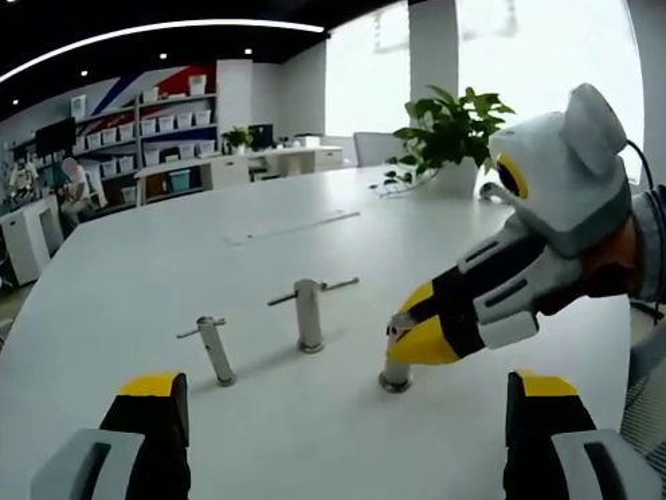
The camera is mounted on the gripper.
The white table at pixel x=294, y=460 is how far from the camera? Use centimeters. Tell me briefly.
Answer: Its depth is about 14.5 cm.
distance from camera to the point at x=403, y=47? Use centimeters. Tell me briefly.
Answer: 279.7 cm, roughly.
What is the distance between the camera and the point at x=343, y=351? Use centimeters. Tell me briefly.
Answer: 24.4 cm, roughly.
Determine whether the point at x=314, y=221 or the point at x=218, y=362 is closer to the camera. Tell me briefly.
Answer: Should be the point at x=218, y=362.
depth from camera for the point at x=266, y=86
Use centimeters. Tell me briefly.
Answer: Looks like 505.5 cm.
How far does the point at x=203, y=352 lie from the point of view of this shot? Use centimeters. Tell me briefly.
Answer: Looks like 23.7 cm.
Please tell me the depth of the point at x=359, y=65 as seen from the camera. Use centimeters. Tell me briefly.
Answer: It's roughly 349.5 cm from the lens.
